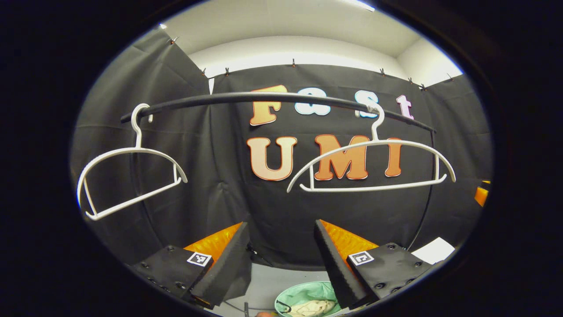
> Camera-to-surface at <374, 173> range? Use inches. Number only.
29.8
> Taking 44 inches as the threshold, is the surface at <269, 131> beyond it from the camera? Return a boolean.
False
> Give the depth of the surface at <230, 136> relative to the camera. Use inches. Number only.
37.6
> How far back from the lens is the surface at <214, 206>? Use inches. Number only.
35.1
> I'd like the distance from the camera to the surface at <282, 111>. Use inches. Number only.
34.0
> What's the distance from my viewpoint to the surface at <273, 166>? Use inches. Number only.
34.8
